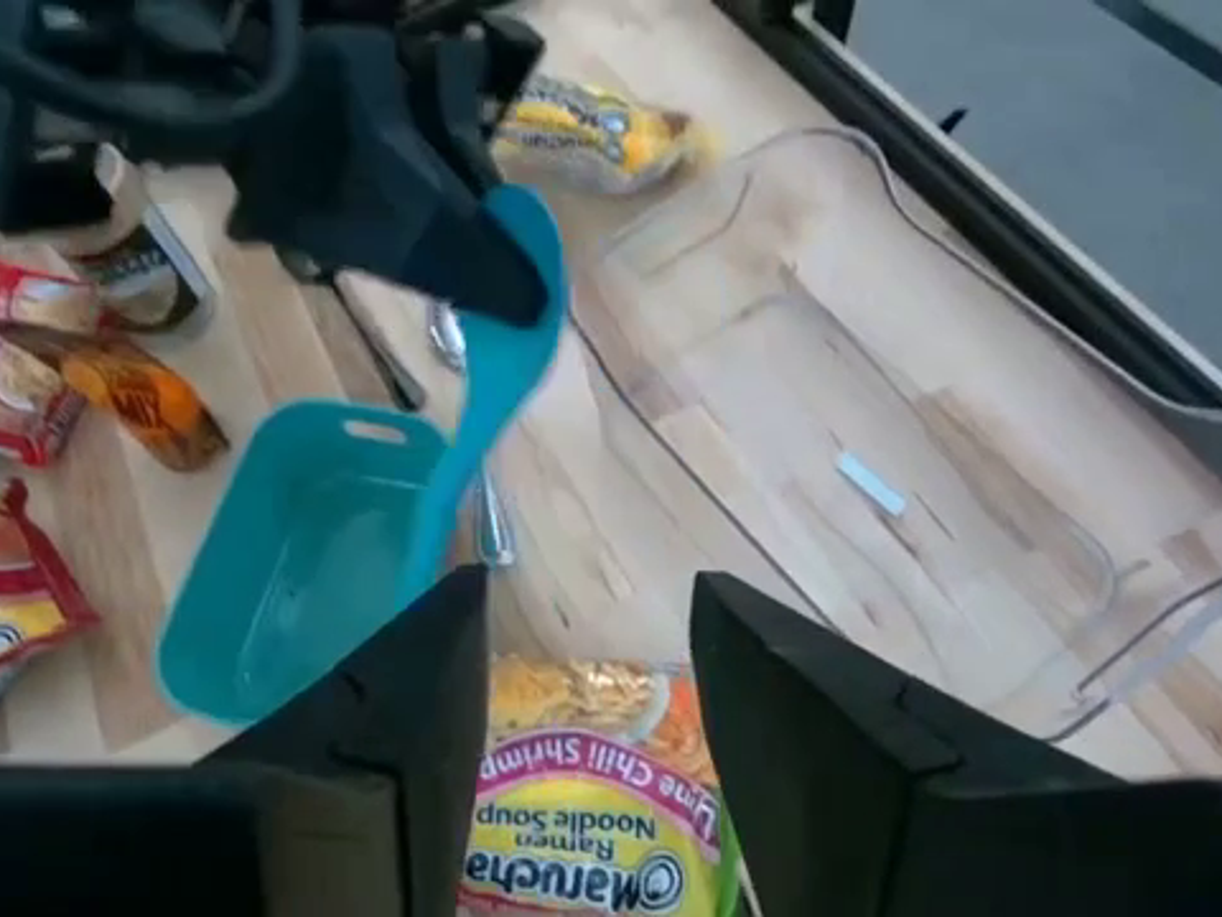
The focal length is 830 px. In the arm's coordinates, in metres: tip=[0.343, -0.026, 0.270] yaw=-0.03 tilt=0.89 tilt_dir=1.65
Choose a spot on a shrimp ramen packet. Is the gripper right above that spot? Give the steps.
Shrimp ramen packet: pixel (591, 803)
Where the gripper would land: (628, 822)
Error right in the picture ~ -0.014 m
Error up in the picture ~ 0.007 m
Picture right, in the arm's axes = (cos(yaw), sin(yaw)) = (cos(-0.03), sin(-0.03)) = (1.000, -0.030)
Picture up, in the arm's axes = (-sin(yaw), cos(yaw)) = (0.030, 1.000)
Move = error right * picture right + error up * picture up = -0.014 * (1.000, -0.030) + 0.007 * (0.030, 1.000) = (-0.014, 0.007) m
Goal = tip + move = (0.343, -0.026) + (-0.014, 0.007) = (0.329, -0.019) m
Length of the move = sqrt((-0.014)**2 + 0.007**2) = 0.016 m
Lined up (within 0.02 m)? 0.016 < 0.02, so yes
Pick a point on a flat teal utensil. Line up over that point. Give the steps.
Flat teal utensil: pixel (484, 357)
Where the gripper would land: (628, 822)
Error right in the picture ~ -0.029 m
Error up in the picture ~ 0.090 m
Picture right, in the arm's axes = (cos(yaw), sin(yaw)) = (cos(-0.03), sin(-0.03)) = (1.000, -0.030)
Picture up, in the arm's axes = (-sin(yaw), cos(yaw)) = (0.030, 1.000)
Move = error right * picture right + error up * picture up = -0.029 * (1.000, -0.030) + 0.090 * (0.030, 1.000) = (-0.026, 0.091) m
Goal = tip + move = (0.343, -0.026) + (-0.026, 0.091) = (0.317, 0.065) m
Length of the move = sqrt((-0.026)**2 + 0.091**2) = 0.095 m
Lined up to begin with (within 0.02 m)? 0.095 >= 0.02, so no
